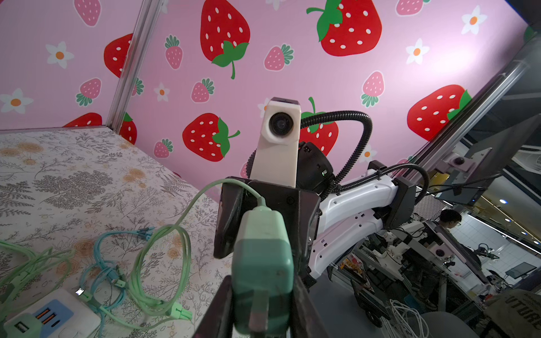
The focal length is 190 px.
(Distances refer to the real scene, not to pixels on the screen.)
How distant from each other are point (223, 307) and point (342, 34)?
72.1cm

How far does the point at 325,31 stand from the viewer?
576mm

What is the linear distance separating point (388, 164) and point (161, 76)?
864 mm

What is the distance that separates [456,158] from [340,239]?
51.6 cm

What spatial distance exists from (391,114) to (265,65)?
1.460 ft

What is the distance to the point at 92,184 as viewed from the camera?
0.468 meters

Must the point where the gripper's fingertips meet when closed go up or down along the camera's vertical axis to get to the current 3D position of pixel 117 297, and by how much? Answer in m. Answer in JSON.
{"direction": "down", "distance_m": 0.142}

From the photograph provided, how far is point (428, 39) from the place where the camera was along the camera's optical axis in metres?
0.553

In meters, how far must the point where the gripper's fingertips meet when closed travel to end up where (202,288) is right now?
0.401

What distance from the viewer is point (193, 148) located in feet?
2.429

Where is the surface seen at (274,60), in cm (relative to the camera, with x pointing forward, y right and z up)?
(61.7, 3.9, 35.6)

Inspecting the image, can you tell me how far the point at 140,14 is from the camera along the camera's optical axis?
613 millimetres

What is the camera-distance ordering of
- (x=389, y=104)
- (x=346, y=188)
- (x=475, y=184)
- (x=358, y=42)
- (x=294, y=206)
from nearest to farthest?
(x=294, y=206), (x=346, y=188), (x=475, y=184), (x=358, y=42), (x=389, y=104)

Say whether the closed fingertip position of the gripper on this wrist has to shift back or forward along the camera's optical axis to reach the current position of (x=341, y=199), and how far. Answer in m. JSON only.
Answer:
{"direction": "forward", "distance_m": 0.258}

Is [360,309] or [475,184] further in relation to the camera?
[360,309]

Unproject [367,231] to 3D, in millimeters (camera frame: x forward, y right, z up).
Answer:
(428, 239, -115)

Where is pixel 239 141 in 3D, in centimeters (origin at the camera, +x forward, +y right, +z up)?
(70.8, -8.6, 12.3)

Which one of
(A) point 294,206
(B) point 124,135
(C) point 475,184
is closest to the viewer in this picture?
(A) point 294,206

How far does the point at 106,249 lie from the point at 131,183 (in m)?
0.219

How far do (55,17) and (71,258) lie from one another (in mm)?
519

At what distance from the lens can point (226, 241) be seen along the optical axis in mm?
135

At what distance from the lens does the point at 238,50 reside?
623 mm

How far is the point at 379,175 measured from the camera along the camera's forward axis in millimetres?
385

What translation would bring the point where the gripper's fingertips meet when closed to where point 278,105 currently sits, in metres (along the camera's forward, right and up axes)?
(0.069, 0.015, 0.109)

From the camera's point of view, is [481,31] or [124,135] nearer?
[481,31]

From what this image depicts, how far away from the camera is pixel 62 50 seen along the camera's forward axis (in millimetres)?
487
